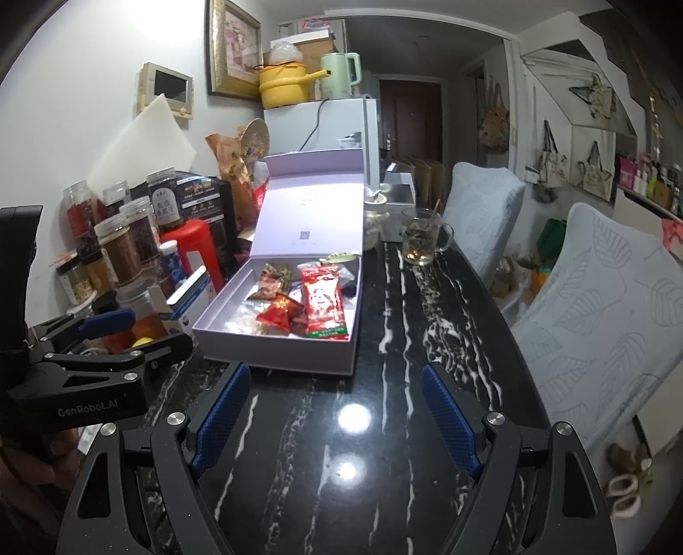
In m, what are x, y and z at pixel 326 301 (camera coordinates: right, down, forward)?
(-0.015, 0.014, 0.389)

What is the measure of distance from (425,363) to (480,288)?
9.30 inches

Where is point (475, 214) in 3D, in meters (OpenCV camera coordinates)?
(0.448, -0.247, 0.736)

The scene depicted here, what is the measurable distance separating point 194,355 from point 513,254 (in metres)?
2.289

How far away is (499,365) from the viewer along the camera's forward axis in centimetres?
30.3

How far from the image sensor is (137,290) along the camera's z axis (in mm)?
322

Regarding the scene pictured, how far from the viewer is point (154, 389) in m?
0.295

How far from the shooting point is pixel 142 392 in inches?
3.50

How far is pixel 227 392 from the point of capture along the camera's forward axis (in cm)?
9.2

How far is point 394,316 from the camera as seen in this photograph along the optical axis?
1.359 feet

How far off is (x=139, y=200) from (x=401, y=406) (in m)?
0.487

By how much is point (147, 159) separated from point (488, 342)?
80.0 centimetres

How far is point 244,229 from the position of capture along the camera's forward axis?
1.988 feet

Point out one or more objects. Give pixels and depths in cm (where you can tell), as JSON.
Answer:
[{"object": "long red pack", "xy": [322, 300], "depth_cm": 38.9}, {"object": "glass mug", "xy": [422, 238]}, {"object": "white gift box", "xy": [284, 354], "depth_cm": 31.6}, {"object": "small red wrapped sweet", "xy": [277, 315], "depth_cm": 38.6}, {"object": "brown-red packet", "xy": [269, 279], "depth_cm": 45.0}]

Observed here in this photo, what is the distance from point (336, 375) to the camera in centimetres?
32.1

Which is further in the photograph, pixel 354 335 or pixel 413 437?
pixel 354 335

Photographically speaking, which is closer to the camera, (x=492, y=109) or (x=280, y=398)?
(x=280, y=398)

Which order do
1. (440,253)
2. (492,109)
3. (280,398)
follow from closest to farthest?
(280,398) < (440,253) < (492,109)
